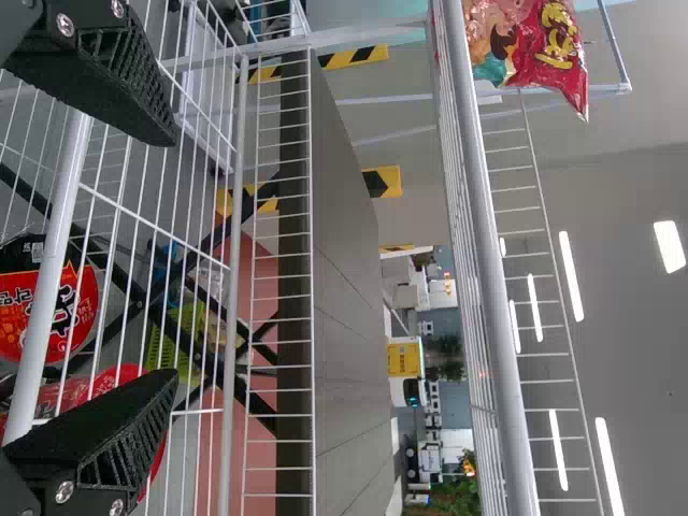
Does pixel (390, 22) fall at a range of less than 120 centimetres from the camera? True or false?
True
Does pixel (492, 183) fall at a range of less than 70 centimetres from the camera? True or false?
False
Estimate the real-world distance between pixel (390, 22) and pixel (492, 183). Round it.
117 centimetres
